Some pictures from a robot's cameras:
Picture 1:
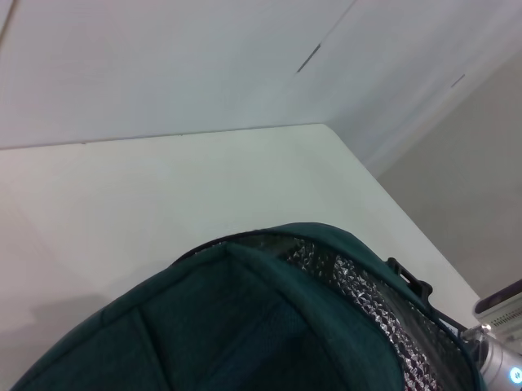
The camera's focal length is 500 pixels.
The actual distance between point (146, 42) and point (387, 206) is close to 53 cm.
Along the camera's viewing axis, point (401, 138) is 140 cm out.
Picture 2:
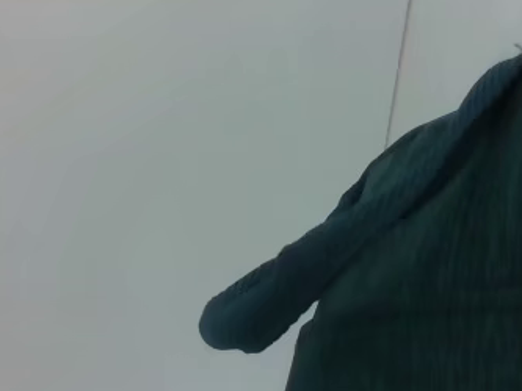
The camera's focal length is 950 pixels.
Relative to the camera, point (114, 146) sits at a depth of 54 cm.
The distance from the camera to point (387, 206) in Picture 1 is 82 cm.
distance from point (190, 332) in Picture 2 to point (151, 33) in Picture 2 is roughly 19 cm
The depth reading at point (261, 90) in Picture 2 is 62 cm.
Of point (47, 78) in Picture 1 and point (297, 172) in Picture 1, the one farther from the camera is point (297, 172) in Picture 1.
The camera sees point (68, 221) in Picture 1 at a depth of 41 cm.
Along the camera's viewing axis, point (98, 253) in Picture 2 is 55 cm out.
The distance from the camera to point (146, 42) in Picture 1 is 41 cm.
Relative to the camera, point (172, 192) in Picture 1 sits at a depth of 51 cm.
